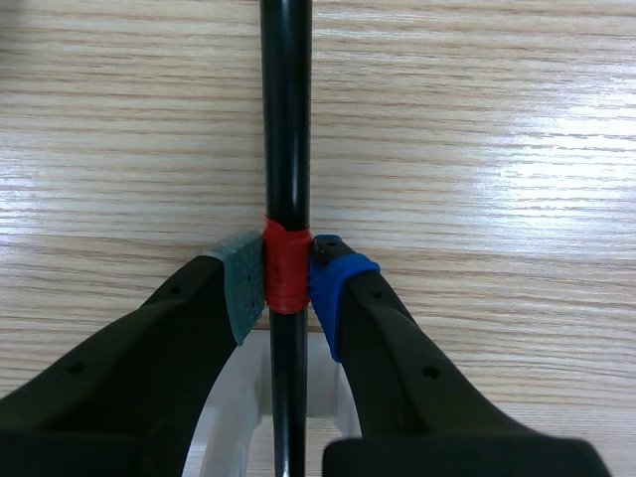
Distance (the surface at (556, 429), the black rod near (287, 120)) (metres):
0.208
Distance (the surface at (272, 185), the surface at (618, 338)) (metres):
0.167
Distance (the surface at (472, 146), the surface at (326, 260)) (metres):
0.063
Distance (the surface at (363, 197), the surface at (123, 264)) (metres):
0.093
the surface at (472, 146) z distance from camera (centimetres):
12.5
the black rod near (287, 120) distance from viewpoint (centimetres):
9.7
